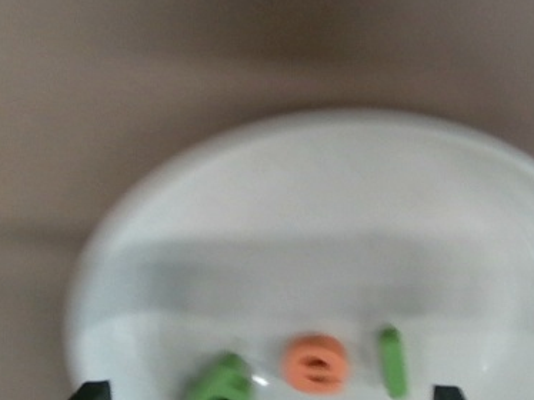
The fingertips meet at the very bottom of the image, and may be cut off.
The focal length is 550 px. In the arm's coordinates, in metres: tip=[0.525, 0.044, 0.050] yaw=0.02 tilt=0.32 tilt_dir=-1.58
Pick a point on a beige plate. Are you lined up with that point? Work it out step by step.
Beige plate: pixel (354, 309)
Where the gripper would land: (284, 297)
Offset right in the picture ≈ 0.027 m
Offset up in the picture ≈ -0.006 m
Picture right, in the arm's axes = (cos(yaw), sin(yaw)) = (cos(0.02), sin(0.02)) = (1.000, 0.020)
Picture up, in the arm's axes = (-sin(yaw), cos(yaw)) = (-0.020, 1.000)
Move = offset right * picture right + offset up * picture up = 0.027 * (1.000, 0.020) + (-0.006) * (-0.020, 1.000) = (0.027, -0.005) m
Goal = tip + move = (0.525, 0.044) + (0.027, -0.005) = (0.552, 0.039) m
Distance to move = sqrt(0.027^2 + (-0.005)^2) = 0.027 m
Lined up (within 0.02 m)? 0.027 >= 0.02, so no
